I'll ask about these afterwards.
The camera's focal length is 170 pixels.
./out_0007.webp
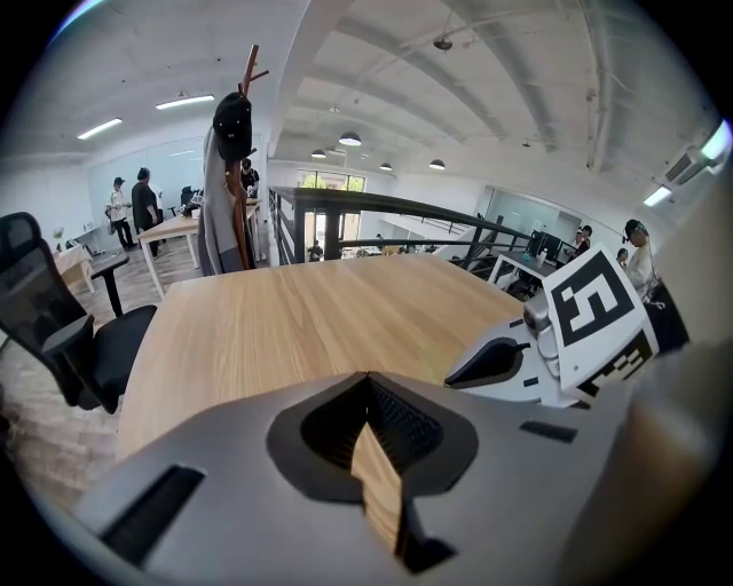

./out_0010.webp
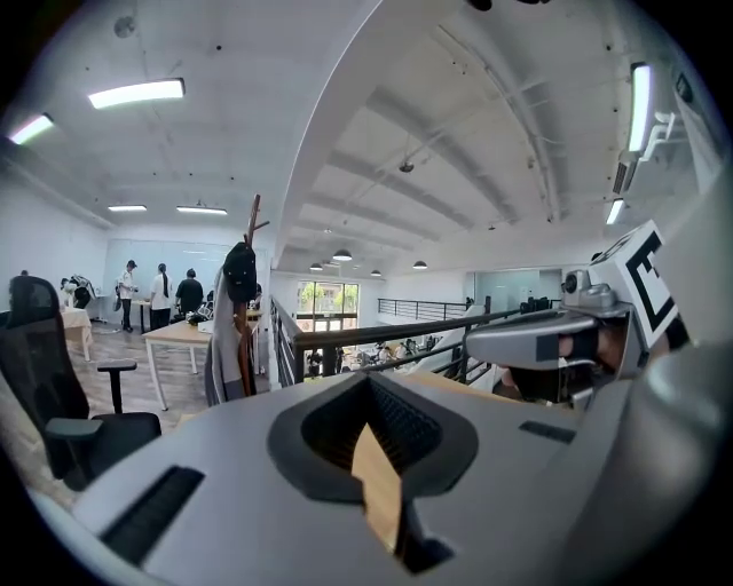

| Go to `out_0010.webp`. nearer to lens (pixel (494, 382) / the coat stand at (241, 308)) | the coat stand at (241, 308) |
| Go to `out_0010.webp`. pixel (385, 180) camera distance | 3.25 m |
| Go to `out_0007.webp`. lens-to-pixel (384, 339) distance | 0.35 m |
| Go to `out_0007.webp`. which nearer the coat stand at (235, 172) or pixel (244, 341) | pixel (244, 341) |
